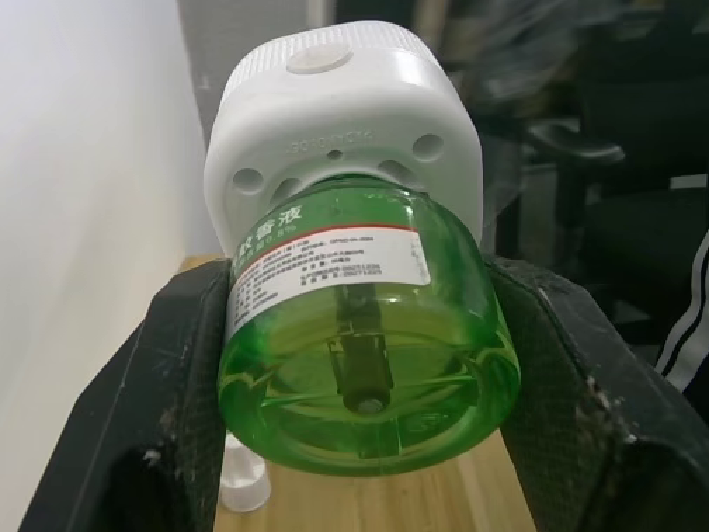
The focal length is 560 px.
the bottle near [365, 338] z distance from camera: 6.7 centimetres
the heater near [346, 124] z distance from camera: 9.3 centimetres
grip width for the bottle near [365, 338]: 3.6 centimetres
